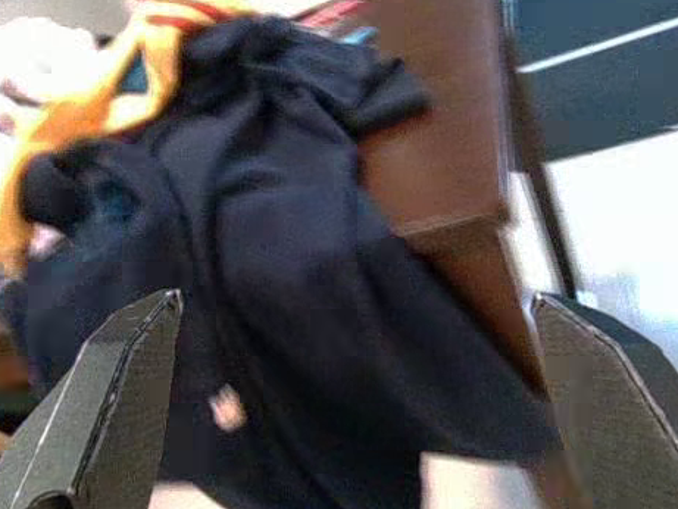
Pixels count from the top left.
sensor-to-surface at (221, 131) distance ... 37 centimeters
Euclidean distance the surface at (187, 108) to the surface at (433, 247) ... 23 centimeters
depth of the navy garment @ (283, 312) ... 30 centimeters
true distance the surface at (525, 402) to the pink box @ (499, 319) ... Not in this picture
